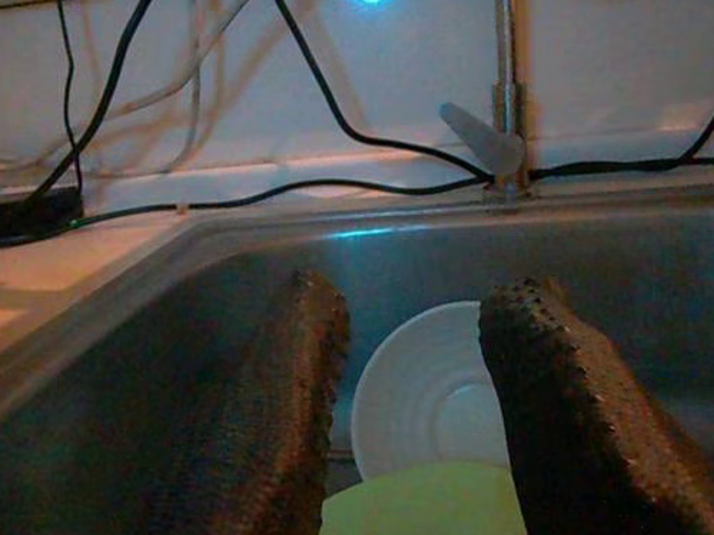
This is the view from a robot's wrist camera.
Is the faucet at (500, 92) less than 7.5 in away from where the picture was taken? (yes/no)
No.
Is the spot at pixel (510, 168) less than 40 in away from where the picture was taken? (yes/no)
Yes.
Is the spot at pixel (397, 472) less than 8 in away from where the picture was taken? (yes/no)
No.
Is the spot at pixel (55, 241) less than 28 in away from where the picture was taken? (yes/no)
Yes.
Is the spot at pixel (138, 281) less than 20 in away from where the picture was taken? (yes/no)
Yes.
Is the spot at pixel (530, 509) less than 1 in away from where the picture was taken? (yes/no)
No.
